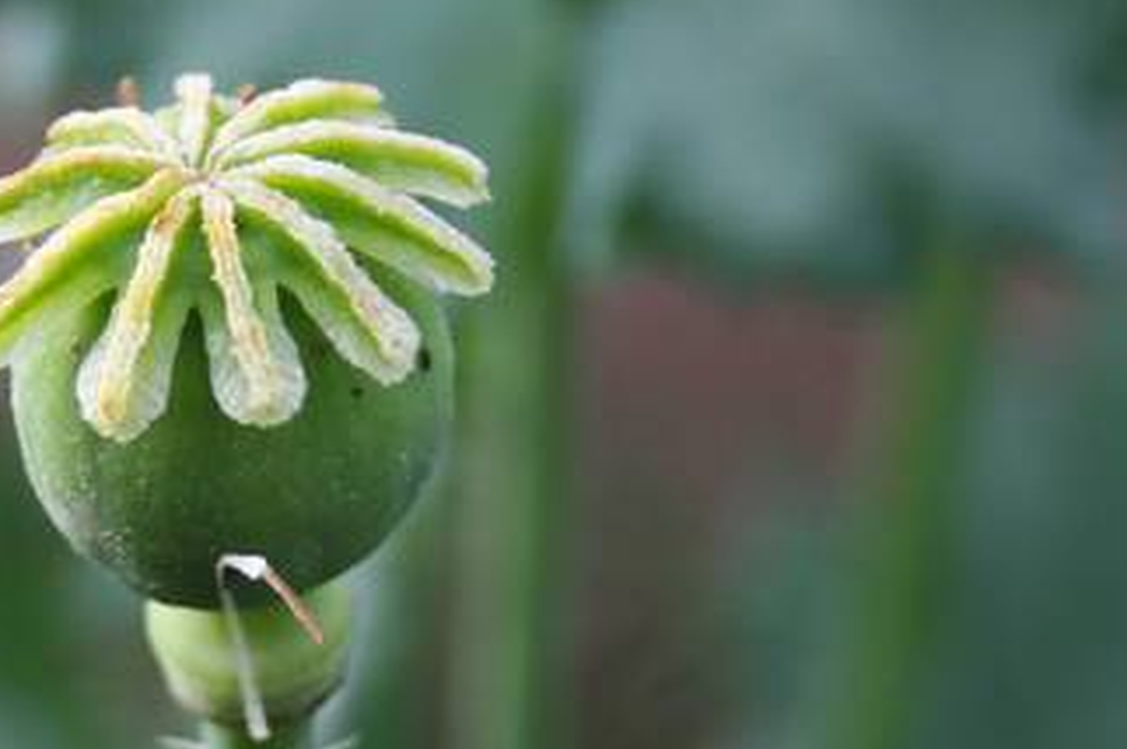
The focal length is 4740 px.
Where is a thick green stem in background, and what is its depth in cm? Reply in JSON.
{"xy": [883, 659], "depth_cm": 42.6}
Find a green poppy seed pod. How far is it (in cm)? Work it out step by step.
Location: (229, 330)
Endpoints: (131, 582), (327, 85)
Apparent span = √((327 - 131)² + (582 - 85)²) = 534 px
Real span ≈ 2.4 cm
Depth = focal length · real span / apparent span = 4740 · 2.4 / 534 = 21.3 cm
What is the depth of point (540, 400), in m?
0.387
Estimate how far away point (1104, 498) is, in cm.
51.2
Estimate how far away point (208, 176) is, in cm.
20.9
